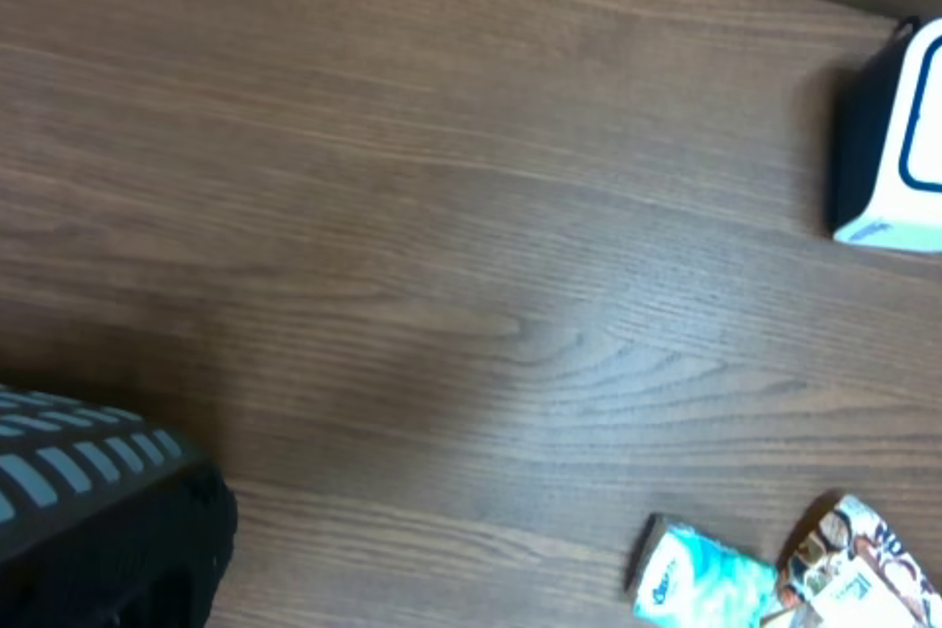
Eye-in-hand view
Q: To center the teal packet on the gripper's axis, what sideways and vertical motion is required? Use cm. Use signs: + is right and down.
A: 8.2, 24.6
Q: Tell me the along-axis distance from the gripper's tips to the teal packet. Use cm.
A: 17.6
